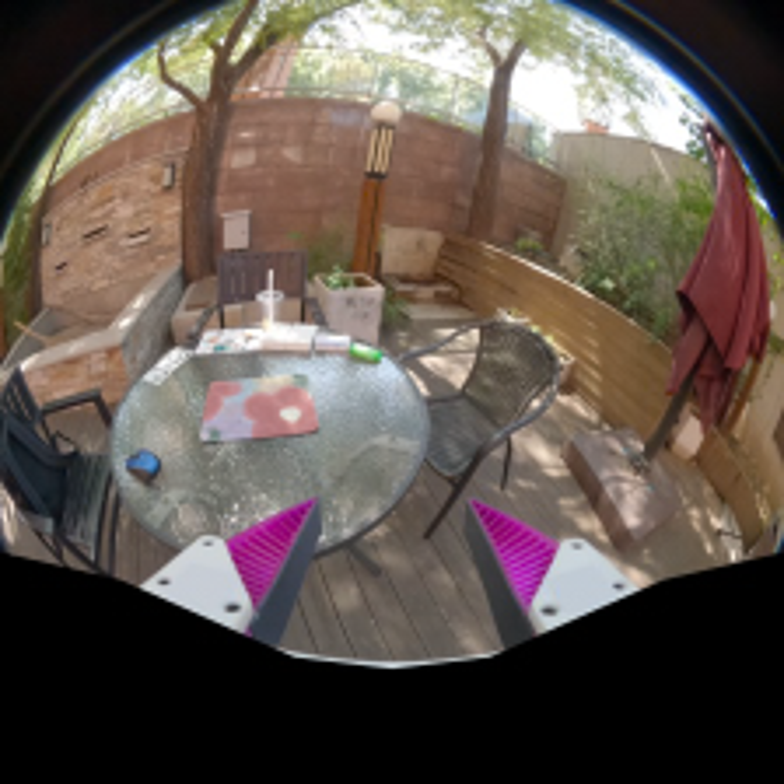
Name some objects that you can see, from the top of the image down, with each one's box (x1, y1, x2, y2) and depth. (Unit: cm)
- wooden lamp post: [350, 102, 402, 276]; 181.2 cm
- black chair: [186, 252, 322, 346]; 133.6 cm
- clear cup with straw: [256, 270, 284, 332]; 87.1 cm
- white planter: [315, 273, 385, 346]; 213.6 cm
- black chair: [399, 318, 560, 539]; 119.1 cm
- green object: [350, 343, 382, 364]; 85.6 cm
- floral placemat: [200, 374, 318, 441]; 62.4 cm
- blue object: [126, 452, 161, 483]; 40.7 cm

